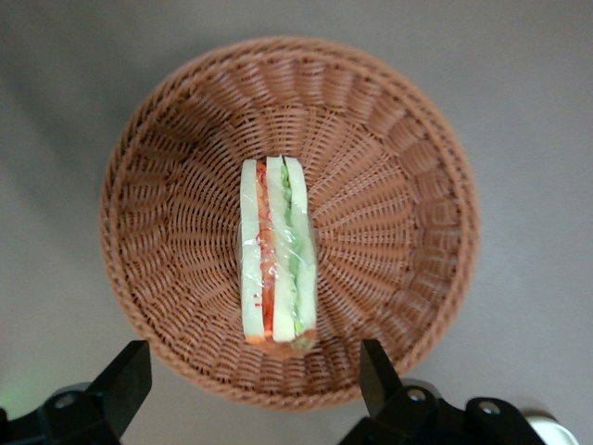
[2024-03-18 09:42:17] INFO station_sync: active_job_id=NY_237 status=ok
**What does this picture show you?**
It shows a sandwich in clear wrapping lying in a round wicker basket, with two black gripper fingers at the bottom edge.

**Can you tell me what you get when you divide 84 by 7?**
You get 12.

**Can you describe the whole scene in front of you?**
A round, brown woven basket sits on a plain grey surface, and a clear-wrapped sandwich with white bread and red and green fillings lies inside it. My two black gripper fingers reach in from the bottom corners, spread apart. Part of something white shows at the bottom right edge.

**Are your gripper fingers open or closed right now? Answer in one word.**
Open

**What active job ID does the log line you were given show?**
The active job ID is NY_237.

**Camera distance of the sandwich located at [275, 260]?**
23 centimetres.

